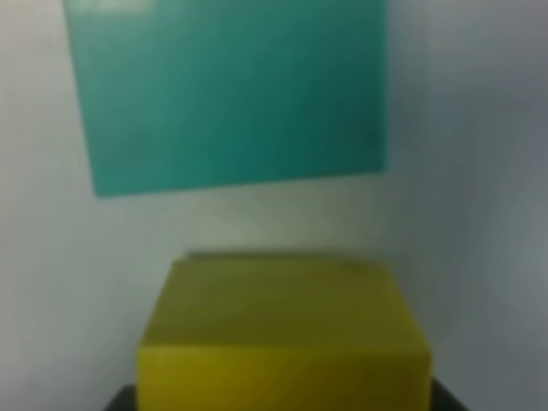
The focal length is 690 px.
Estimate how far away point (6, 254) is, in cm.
13.6
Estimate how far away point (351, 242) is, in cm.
14.3
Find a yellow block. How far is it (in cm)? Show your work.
Location: (284, 368)
Opposite edges: (138, 389), (429, 389)
Size in the image = 429 − 138 = 291 px
Actual size ≈ 4.5 cm
Depth = focal length × actual size / size in the image = 690 × 4.5 / 291 = 10.7 cm
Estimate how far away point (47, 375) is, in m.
0.15
